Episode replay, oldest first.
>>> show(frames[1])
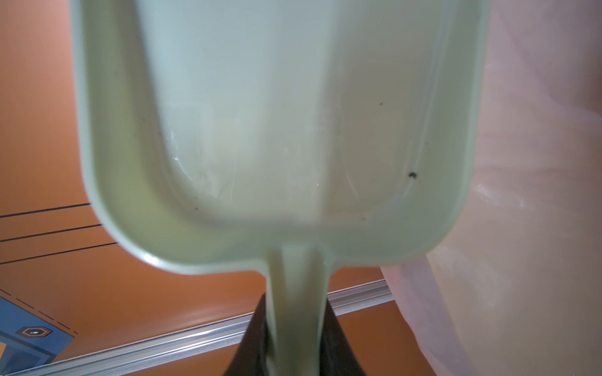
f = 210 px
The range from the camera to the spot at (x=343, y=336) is 7.3 centimetres.
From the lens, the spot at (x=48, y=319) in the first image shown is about 37.0 centimetres away.
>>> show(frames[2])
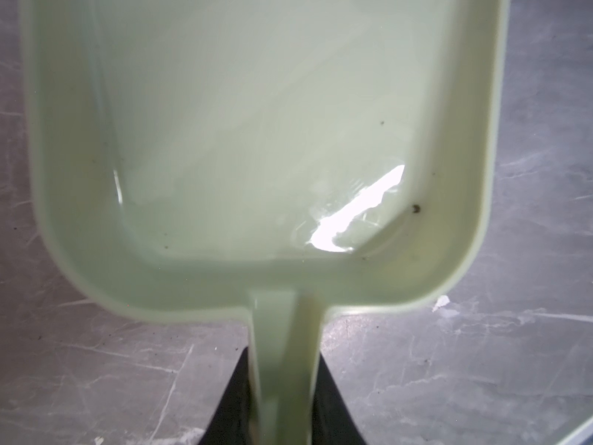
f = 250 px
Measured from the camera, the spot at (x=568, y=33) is 16.7 centimetres away.
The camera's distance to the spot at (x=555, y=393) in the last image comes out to 18.8 centimetres.
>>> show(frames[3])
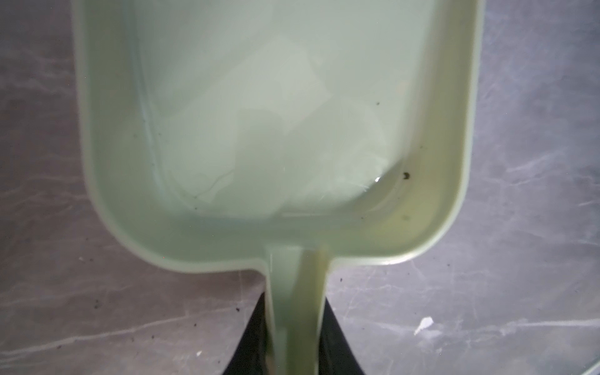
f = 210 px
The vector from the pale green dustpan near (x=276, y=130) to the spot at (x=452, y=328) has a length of 15.2 centimetres.
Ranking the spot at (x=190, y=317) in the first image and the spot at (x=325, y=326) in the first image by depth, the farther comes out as the spot at (x=190, y=317) in the first image.
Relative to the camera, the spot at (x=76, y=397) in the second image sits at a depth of 16.1 centimetres.
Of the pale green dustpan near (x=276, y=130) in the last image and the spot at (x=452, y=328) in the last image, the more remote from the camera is the spot at (x=452, y=328) in the last image.
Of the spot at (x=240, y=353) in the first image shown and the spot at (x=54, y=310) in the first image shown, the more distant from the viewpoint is the spot at (x=54, y=310) in the first image shown.
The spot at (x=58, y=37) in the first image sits 16.9 centimetres from the camera.
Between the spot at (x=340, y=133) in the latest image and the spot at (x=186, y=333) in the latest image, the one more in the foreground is the spot at (x=340, y=133) in the latest image.
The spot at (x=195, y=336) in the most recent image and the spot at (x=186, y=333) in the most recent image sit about 0.5 centimetres from each other.
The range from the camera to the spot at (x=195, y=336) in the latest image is 10.8 centimetres.
